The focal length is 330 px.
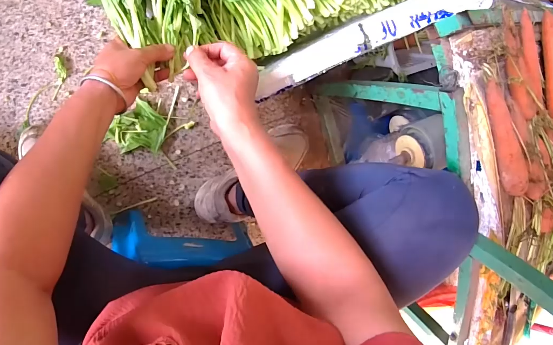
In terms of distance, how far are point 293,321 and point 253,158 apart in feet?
0.523

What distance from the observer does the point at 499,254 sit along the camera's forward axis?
13.76 inches

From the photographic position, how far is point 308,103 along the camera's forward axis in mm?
715

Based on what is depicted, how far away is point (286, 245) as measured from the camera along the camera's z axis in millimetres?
317

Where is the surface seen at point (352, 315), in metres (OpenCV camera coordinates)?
(0.070, 0.120, 0.266)

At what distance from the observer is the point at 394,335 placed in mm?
217

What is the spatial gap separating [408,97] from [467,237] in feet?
0.644

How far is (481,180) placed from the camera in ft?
1.296

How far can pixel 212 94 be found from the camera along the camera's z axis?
0.332m

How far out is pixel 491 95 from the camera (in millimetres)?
345

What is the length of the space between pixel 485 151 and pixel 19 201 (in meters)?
0.490

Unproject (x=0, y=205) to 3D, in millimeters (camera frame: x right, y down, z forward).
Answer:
(-198, 16, 179)

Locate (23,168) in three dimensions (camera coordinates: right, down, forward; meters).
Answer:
(-0.196, -0.012, 0.206)

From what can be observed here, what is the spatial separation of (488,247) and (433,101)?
19.9 cm

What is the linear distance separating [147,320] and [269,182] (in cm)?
16.9

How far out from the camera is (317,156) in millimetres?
749

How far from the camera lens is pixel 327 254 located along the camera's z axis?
296mm
